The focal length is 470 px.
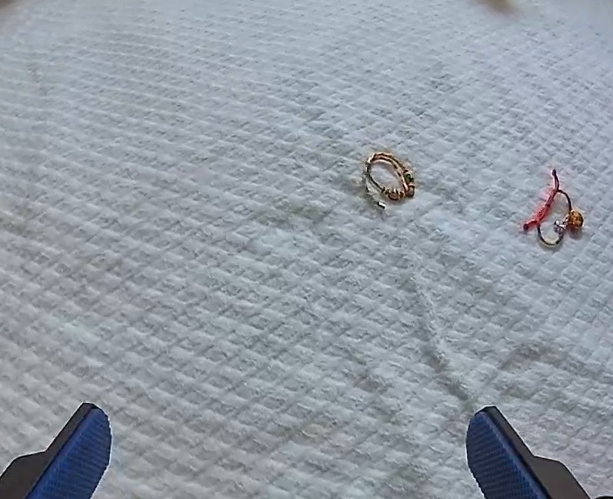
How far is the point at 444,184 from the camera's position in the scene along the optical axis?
0.450m

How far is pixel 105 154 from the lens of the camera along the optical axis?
0.443 meters

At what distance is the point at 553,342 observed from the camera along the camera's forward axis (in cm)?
37.4

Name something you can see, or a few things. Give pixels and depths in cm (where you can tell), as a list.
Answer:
- gold bracelet (390, 177)
- open bedspread (213, 304): 37.8 cm
- bed (213, 381): 34.7 cm

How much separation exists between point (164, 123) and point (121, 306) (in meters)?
0.202

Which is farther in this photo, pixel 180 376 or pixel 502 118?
pixel 502 118

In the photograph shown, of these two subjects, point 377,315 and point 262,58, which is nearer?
point 377,315

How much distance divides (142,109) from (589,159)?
0.519m

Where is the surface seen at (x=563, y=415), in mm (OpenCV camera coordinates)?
(225, 140, 348)

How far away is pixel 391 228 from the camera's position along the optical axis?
1.389 feet

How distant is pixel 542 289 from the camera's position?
0.402 meters

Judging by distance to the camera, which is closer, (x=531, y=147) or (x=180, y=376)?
(x=180, y=376)

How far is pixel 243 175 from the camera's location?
441mm

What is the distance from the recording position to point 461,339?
376mm

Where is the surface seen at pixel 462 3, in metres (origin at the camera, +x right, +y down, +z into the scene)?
(0.237, -0.373, 0.617)

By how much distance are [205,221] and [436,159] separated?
23.9 cm

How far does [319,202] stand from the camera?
43.0cm

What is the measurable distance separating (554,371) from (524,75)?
1.287 ft
